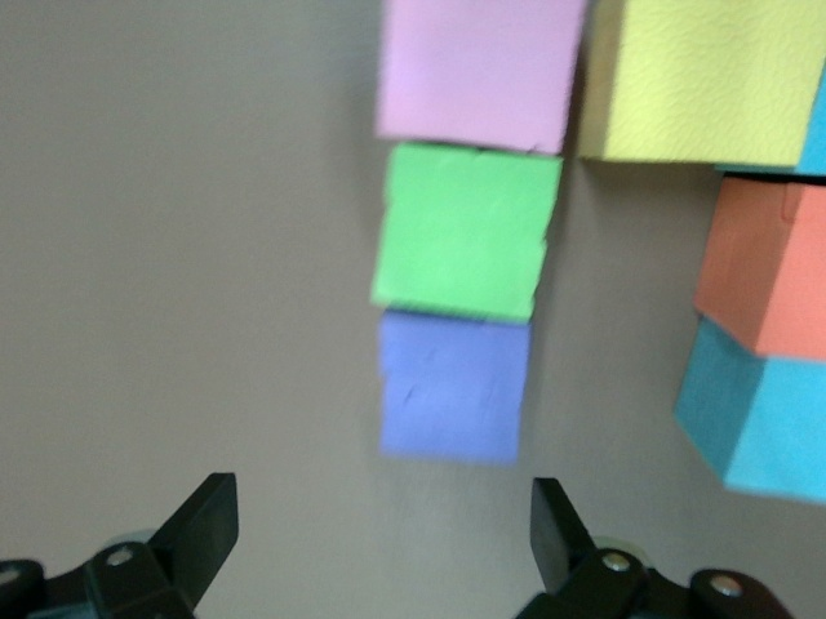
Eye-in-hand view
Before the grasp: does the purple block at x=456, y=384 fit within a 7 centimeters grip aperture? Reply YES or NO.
YES

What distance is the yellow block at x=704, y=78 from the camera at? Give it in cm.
15.4

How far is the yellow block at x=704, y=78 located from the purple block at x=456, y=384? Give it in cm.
13.1

